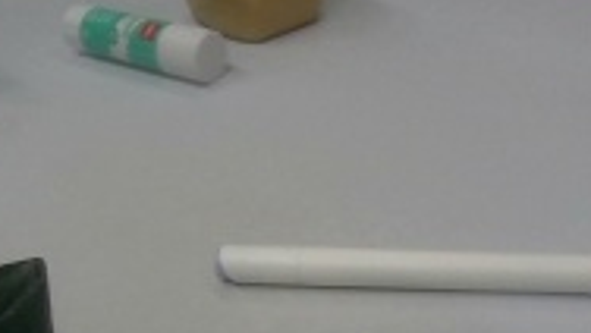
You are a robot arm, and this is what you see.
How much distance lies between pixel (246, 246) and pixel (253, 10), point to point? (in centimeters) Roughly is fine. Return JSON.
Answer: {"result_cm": 19}
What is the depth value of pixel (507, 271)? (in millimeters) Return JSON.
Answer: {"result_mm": 207}
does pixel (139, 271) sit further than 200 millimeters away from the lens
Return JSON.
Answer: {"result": true}
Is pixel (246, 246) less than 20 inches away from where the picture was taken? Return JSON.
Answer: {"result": true}
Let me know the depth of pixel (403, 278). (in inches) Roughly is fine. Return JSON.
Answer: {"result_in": 8}
